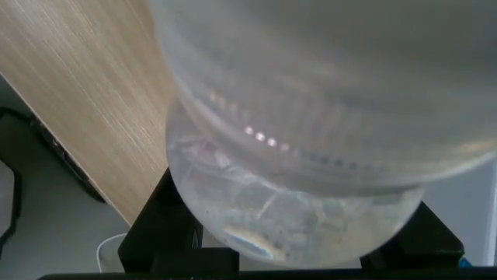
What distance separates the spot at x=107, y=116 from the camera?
About 36.9 cm.

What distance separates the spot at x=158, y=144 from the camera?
About 40.3 cm.

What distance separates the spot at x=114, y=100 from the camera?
About 37.8 cm.

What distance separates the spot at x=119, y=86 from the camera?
About 38.7 cm.

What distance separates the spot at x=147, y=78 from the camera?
About 41.5 cm.

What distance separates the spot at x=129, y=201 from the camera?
About 36.2 cm.

